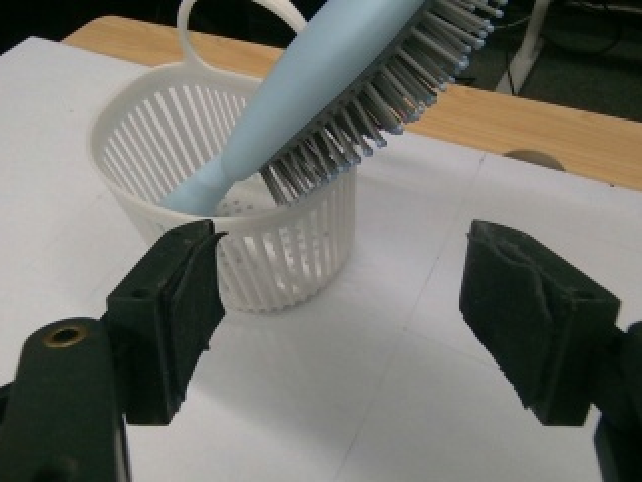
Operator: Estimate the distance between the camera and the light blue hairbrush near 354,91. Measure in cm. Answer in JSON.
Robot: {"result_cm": 12.7}
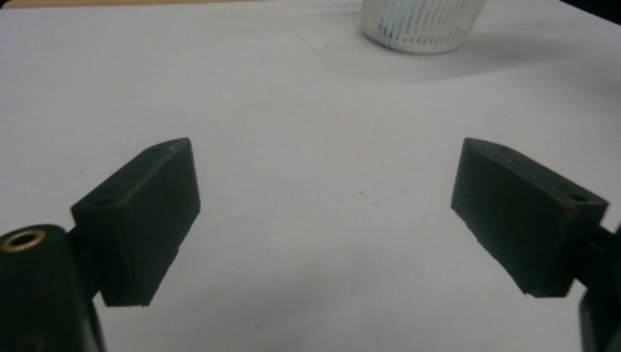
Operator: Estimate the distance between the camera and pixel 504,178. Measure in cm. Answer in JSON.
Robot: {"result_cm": 8.1}
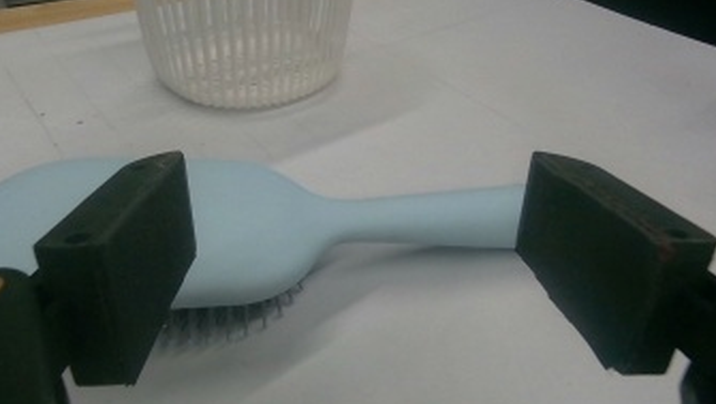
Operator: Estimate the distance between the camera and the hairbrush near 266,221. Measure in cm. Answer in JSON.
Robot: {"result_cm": 16.8}
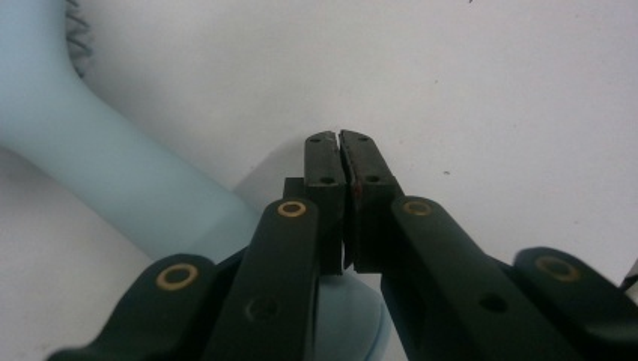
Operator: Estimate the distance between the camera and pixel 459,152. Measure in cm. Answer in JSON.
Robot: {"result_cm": 12.0}
